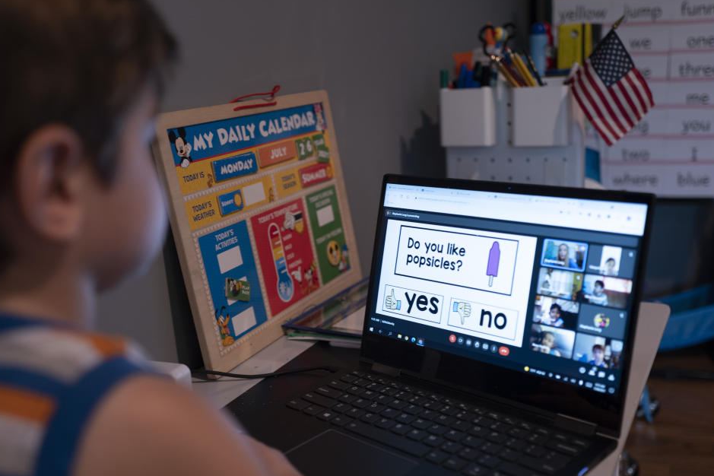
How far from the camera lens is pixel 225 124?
1.05 meters

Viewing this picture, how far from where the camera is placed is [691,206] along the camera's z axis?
8.00 ft

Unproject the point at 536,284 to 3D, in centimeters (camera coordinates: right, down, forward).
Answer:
(23, 6, 84)

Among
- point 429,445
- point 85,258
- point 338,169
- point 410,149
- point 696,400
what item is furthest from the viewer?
point 696,400

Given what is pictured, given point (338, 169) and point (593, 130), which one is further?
point (593, 130)

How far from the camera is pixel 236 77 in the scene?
1.10 meters

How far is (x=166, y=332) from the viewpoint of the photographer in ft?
3.31

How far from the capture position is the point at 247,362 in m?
1.05

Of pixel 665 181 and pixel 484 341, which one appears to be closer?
pixel 484 341

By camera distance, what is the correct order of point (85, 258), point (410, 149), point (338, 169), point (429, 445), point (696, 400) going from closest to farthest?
point (85, 258), point (429, 445), point (338, 169), point (410, 149), point (696, 400)

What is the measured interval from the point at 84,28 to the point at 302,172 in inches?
32.5

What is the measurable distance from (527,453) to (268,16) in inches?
33.5

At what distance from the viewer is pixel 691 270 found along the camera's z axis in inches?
98.5

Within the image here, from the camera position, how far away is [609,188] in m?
2.29

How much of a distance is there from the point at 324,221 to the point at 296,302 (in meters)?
0.18

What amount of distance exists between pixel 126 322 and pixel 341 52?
2.43 feet

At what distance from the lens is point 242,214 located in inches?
42.1

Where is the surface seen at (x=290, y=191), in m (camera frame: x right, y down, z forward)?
(-0.12, -0.08, 1.18)

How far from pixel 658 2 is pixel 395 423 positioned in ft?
6.44

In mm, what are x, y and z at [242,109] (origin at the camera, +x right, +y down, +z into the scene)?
(-190, -213, 1082)

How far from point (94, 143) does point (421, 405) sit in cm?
58

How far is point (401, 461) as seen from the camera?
28.8 inches
